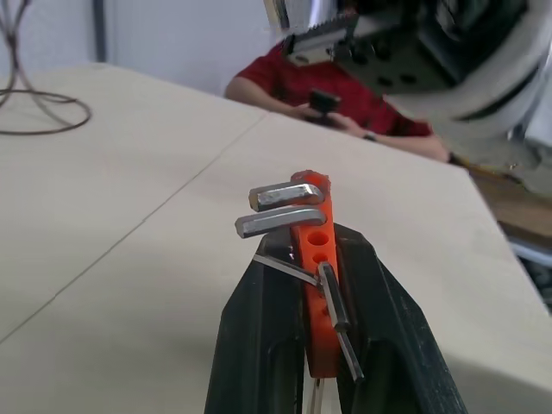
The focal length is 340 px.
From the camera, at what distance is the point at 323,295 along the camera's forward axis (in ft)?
0.218

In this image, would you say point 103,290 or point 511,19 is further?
point 103,290

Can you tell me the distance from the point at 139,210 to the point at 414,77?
0.274 metres

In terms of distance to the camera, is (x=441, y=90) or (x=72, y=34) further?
(x=72, y=34)

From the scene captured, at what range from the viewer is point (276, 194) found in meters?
0.075

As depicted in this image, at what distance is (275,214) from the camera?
2.87 inches

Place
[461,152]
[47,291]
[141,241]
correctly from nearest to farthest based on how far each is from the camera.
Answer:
[461,152] → [47,291] → [141,241]

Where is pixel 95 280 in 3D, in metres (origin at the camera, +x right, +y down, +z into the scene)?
(-0.128, 0.051, 0.241)

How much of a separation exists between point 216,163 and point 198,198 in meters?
0.090

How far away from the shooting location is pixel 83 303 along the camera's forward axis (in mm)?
224

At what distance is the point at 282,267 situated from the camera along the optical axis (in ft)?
0.228

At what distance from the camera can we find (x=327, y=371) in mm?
67

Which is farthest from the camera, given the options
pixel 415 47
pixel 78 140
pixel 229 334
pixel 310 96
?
pixel 310 96

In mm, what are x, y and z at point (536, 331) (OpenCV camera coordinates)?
(232, 109, 299)

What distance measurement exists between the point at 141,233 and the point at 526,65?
27.8 centimetres

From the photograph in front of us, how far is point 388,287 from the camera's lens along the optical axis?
6.8 cm

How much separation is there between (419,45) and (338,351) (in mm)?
89

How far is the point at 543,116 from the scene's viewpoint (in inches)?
5.84

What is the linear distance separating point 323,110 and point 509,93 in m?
0.691

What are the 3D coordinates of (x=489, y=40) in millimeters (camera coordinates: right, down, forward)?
(71, -57, 112)

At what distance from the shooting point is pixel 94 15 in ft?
2.841

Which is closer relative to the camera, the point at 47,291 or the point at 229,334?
the point at 229,334

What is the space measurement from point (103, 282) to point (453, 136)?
0.238 meters
